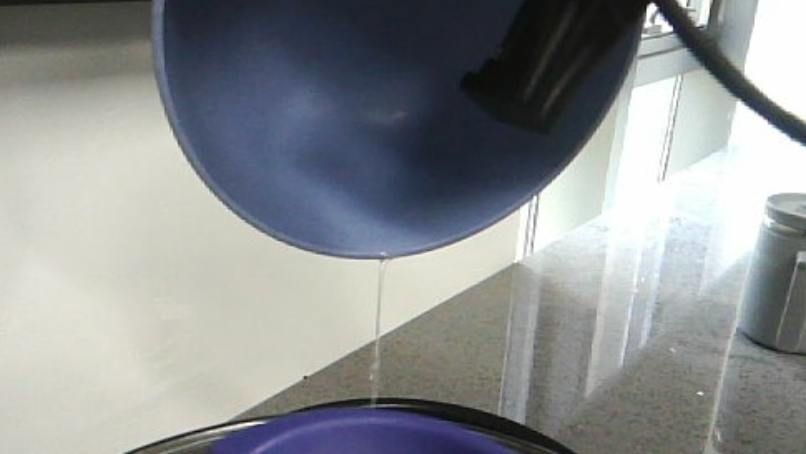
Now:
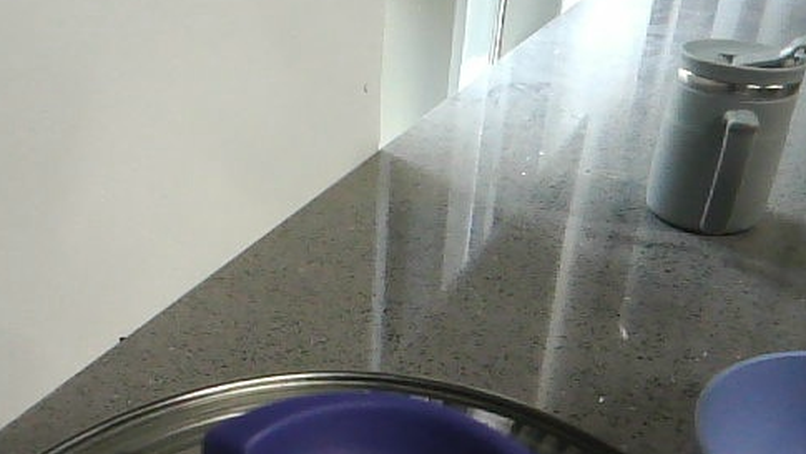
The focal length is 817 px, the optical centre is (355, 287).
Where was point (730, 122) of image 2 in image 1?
[798, 261]
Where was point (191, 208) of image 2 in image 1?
[363, 291]
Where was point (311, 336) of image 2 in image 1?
[439, 391]
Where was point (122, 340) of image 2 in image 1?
[305, 377]
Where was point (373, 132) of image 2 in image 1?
[511, 248]
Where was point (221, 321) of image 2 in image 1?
[376, 373]
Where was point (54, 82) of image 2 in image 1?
hidden
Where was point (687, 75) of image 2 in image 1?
[770, 222]
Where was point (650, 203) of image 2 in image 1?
[739, 323]
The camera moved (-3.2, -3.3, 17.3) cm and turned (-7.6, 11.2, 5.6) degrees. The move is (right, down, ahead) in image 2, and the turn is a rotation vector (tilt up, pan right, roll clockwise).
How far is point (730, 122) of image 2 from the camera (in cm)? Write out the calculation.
In image 1: (798, 261)
Lens distortion: small
With the camera's turn undone = (798, 261) rotated by (7.6, -11.2, -5.6) degrees = (605, 125)
Shift in x = 605 − 730 = -125 px
Pixels from centre = 605 − 355 = 250 px
Depth = (focal length × move right − pixels from centre × move ahead) ÷ shift = (817 × (-3.2) − 250 × 17.3) ÷ (-125) = (-2614.4 − 4325) ÷ (-125) = -6939.4 ÷ (-125) = 55.5 cm
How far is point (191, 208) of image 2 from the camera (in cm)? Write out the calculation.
In image 1: (363, 291)
Lens distortion: small
With the camera's turn undone = (363, 291) rotated by (7.6, -11.2, -5.6) degrees = (196, 188)
Shift in y = 188 − 208 = -20 px
Pixels from centre = 188 − 287 = -99 px
Depth = (focal length × move down − pixels from centre × move ahead) ÷ shift = (817 × (-3.3) − (-99) × 17.3) ÷ (-20) = (-2696.1 − (-1712.7)) ÷ (-20) = -983.4 ÷ (-20) = 49.2 cm
